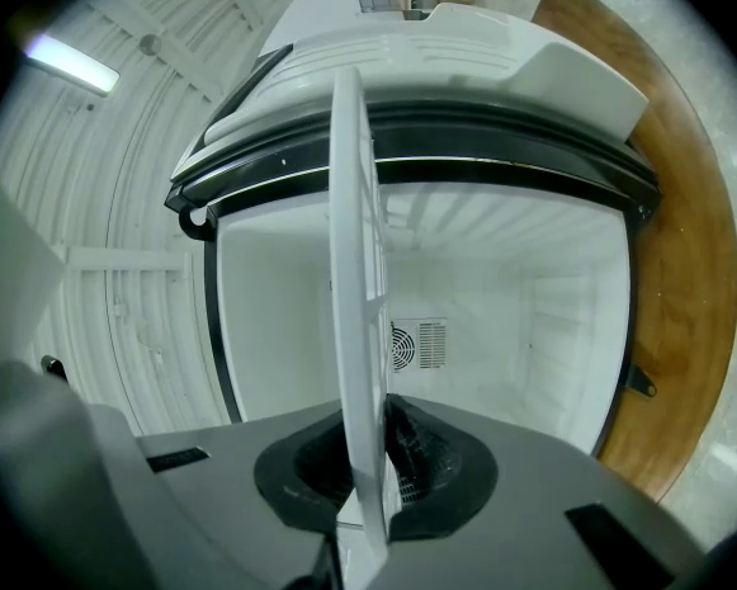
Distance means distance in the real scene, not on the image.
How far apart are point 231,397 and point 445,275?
35.0 centimetres

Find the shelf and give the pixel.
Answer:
[355,293]

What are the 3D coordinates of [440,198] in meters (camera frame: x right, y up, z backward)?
(0.052, 0.072, -0.128)

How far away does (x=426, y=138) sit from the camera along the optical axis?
9.0 centimetres

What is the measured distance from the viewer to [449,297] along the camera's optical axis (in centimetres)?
32.3

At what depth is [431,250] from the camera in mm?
273

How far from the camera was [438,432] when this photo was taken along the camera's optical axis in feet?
0.21

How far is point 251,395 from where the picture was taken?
174 mm

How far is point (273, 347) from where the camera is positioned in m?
0.22

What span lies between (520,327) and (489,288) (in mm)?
101

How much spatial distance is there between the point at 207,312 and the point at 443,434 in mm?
218

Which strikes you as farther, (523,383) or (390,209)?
(523,383)

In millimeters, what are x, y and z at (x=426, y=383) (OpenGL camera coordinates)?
(110, -169, -334)

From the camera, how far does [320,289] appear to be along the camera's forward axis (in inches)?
13.72

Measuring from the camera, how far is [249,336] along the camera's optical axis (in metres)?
0.18

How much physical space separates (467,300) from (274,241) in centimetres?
31.3

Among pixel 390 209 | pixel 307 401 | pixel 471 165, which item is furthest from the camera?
pixel 307 401

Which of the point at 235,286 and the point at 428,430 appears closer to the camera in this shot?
the point at 428,430
